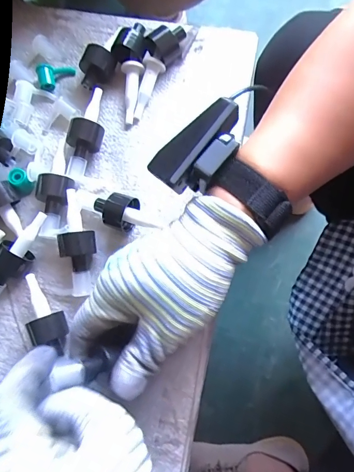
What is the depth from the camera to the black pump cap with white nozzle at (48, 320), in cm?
30.7
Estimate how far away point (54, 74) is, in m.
0.36
